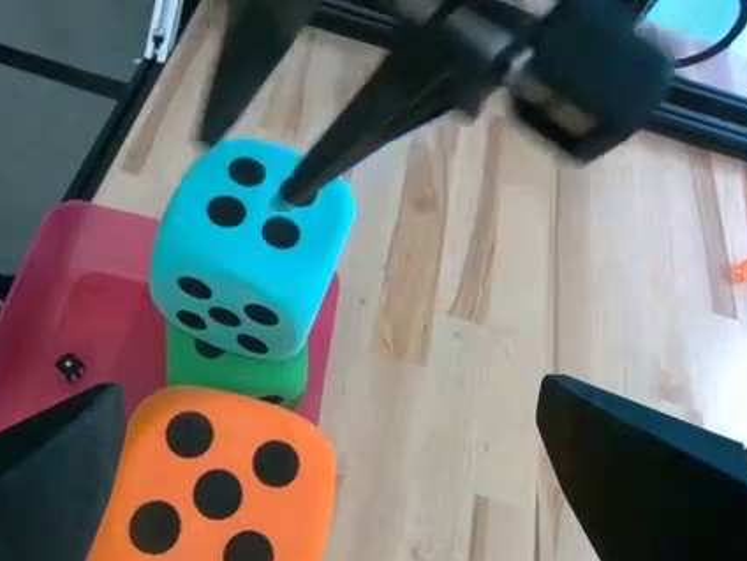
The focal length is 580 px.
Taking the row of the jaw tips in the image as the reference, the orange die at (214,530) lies below it.
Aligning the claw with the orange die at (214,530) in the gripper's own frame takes 1 inch left and 3 inches down.
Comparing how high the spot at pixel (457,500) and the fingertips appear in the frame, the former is lower.
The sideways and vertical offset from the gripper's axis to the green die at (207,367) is 2 inches left and 3 inches down.
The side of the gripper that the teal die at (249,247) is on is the left.
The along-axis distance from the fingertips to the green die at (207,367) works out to 7 inches.
